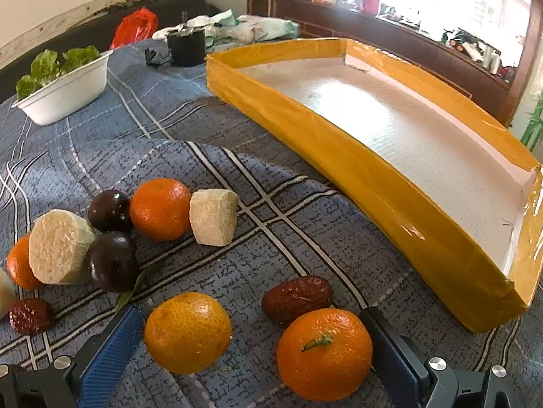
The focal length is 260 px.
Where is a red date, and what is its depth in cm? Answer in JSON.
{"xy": [296, 296], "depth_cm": 10.4}
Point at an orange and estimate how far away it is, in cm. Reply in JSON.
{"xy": [324, 349], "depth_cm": 7.7}
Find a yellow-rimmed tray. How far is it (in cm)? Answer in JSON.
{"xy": [458, 195], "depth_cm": 15.0}
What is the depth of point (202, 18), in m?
0.36
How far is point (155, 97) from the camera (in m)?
0.24
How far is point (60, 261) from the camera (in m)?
0.10
